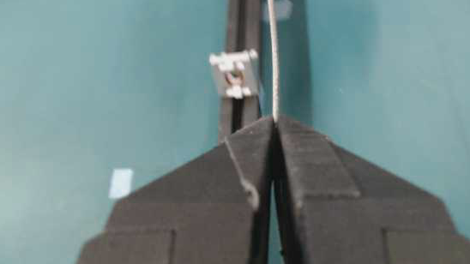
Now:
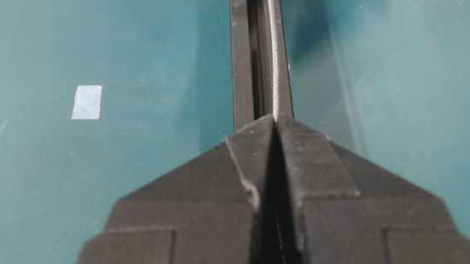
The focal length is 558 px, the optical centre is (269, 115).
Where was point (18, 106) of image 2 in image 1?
[71, 187]
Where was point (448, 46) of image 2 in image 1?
[409, 127]
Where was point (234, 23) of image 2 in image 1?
[221, 129]
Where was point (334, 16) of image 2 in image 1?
[317, 102]
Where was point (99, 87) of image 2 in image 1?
[130, 171]
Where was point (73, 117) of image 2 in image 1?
[110, 196]
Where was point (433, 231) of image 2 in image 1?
on the gripper
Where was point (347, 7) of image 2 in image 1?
[328, 93]
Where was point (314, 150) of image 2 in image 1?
on the gripper
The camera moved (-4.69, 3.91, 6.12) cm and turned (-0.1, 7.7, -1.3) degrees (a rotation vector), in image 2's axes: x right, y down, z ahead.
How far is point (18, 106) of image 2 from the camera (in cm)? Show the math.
Match in image 1: (71, 187)
Lens distortion: small
Without the rotation = (71, 187) rotated by (0.1, -7.7, 1.3) degrees = (-20, 185)
Shift in y = 185 - 106 = 79 px
Pixels from centre = 185 - 115 = 70 px
Depth = (focal length * move down - pixels from centre * move ahead) / shift = (558 * 3.91 - 70 * 6.12) / 79 = (2181.78 - 428.4) / 79 = 1753.38 / 79 = 22.2 cm
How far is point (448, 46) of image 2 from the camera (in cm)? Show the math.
Match in image 1: (409, 127)
Lens distortion: small
Without the rotation = (409, 127) rotated by (0.1, -7.7, 1.3) degrees = (331, 128)
Shift in x = 331 - 448 = -117 px
Pixels from centre = 331 - 269 = 62 px
Depth = (focal length * move right - pixels from centre * move ahead) / shift = (558 * (-4.69) - 62 * 6.12) / (-117) = (-2617.02 - 379.44) / (-117) = -2996.46 / (-117) = 25.6 cm
